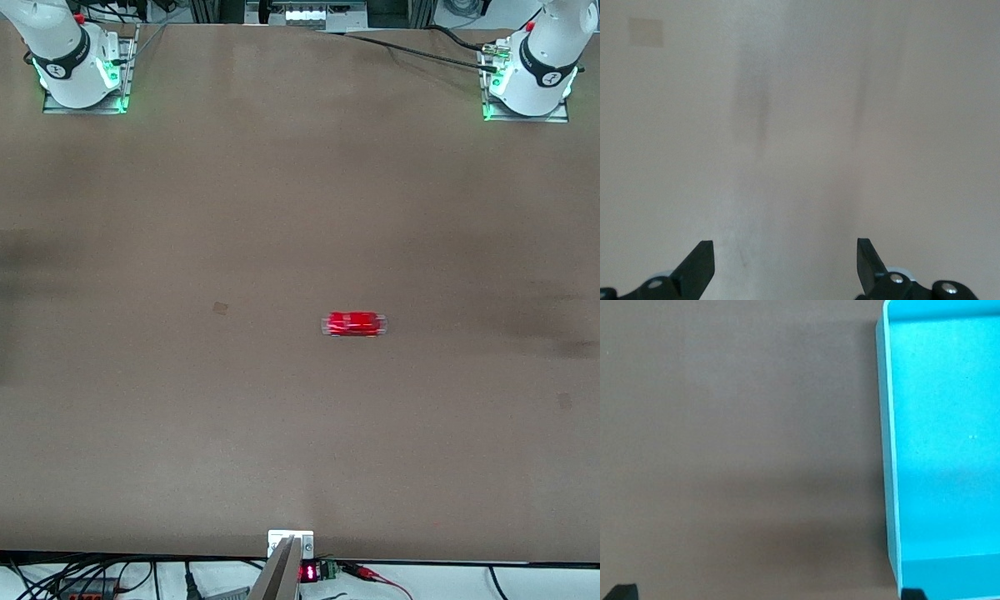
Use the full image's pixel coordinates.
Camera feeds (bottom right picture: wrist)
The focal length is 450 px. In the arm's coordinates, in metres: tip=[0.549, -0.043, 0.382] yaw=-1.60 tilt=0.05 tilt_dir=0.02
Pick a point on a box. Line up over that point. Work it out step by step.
Box: at (974, 446)
Going straight down, the gripper lands at: (792, 465)
Gap right in the image ≈ 0.223 m
Gap up in the image ≈ 0.021 m
Image right, in the arm's axes = (cos(yaw), sin(yaw)) = (cos(-1.60), sin(-1.60)) = (-0.029, -1.000)
Image up, in the arm's axes = (-sin(yaw), cos(yaw)) = (1.000, -0.029)
Move = gap right · image right + gap up · image up = 0.223 · (-0.029, -1.000) + 0.021 · (1.000, -0.029) = (0.015, -0.224) m
Target = tip + move = (0.549, -0.043) + (0.015, -0.224) = (0.564, -0.267) m
Distance to move = √(0.015² + (-0.224)²) = 0.225 m
Lined up to begin with (within 0.02 m)? 0.225 ≥ 0.02, so no
